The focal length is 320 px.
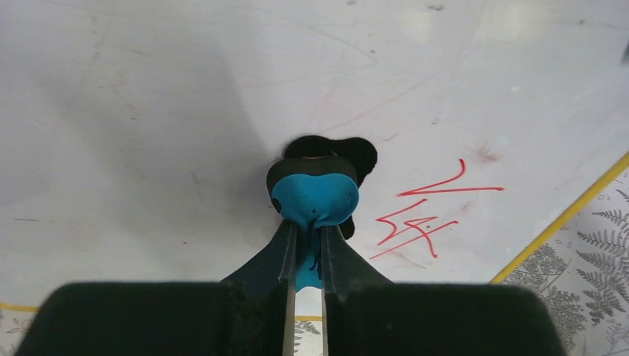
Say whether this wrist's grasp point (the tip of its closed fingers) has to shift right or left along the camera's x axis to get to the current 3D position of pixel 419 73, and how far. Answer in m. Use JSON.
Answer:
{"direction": "right", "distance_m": 0.039}

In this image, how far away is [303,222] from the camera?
0.420 ft

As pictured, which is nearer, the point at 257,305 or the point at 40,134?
the point at 257,305

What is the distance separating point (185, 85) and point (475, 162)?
0.404 feet

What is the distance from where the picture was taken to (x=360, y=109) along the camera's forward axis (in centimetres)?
12.2

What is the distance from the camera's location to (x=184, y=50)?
108 millimetres

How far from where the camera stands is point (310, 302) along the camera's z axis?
0.231m

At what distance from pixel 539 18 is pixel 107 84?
147 millimetres

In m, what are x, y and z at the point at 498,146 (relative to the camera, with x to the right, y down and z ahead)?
(0.076, -0.014, 0.132)

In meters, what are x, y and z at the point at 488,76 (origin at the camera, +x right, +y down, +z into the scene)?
(0.060, -0.036, 0.111)

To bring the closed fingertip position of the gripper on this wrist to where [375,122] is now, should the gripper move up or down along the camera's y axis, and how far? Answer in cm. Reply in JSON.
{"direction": "up", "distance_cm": 4.3}

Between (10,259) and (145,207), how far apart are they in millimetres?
96

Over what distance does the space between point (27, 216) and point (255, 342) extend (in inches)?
7.23

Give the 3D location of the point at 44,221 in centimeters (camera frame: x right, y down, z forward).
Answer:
(-14.4, 2.2, 16.7)

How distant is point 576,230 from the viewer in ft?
1.060

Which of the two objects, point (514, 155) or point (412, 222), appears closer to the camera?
point (514, 155)

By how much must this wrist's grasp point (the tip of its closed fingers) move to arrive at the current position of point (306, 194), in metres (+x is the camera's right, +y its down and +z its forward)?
(-0.001, -0.014, -0.026)

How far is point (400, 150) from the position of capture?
136 mm

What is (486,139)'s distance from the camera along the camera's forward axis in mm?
130

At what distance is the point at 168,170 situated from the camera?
0.146m

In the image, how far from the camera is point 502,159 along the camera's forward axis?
13.7cm

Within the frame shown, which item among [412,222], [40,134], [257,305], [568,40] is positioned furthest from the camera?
[412,222]

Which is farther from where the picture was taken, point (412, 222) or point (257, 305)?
point (412, 222)

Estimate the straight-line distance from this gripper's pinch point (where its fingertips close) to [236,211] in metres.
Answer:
0.042

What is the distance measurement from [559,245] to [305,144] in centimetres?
32.0

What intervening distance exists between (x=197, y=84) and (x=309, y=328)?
0.698 ft

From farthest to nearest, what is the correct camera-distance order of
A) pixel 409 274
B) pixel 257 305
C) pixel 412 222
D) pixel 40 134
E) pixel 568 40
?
pixel 409 274
pixel 412 222
pixel 40 134
pixel 568 40
pixel 257 305
